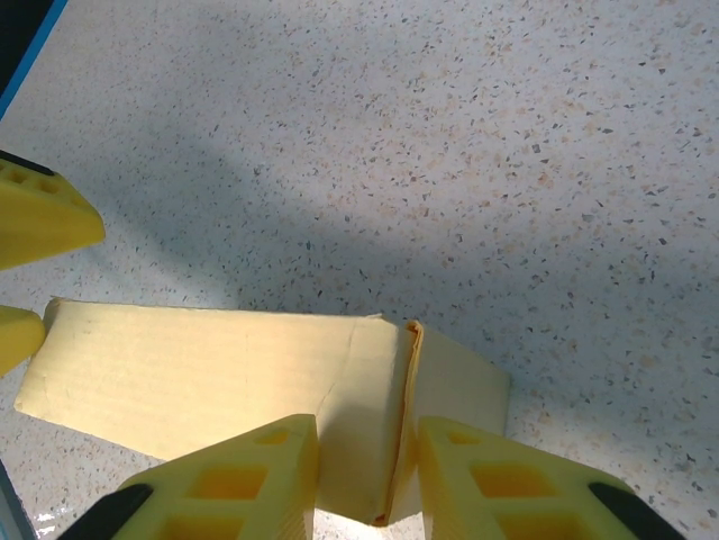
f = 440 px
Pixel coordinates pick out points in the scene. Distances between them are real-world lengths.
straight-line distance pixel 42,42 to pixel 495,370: 687 millimetres
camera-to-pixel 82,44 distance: 473 millimetres
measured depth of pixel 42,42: 553 millimetres
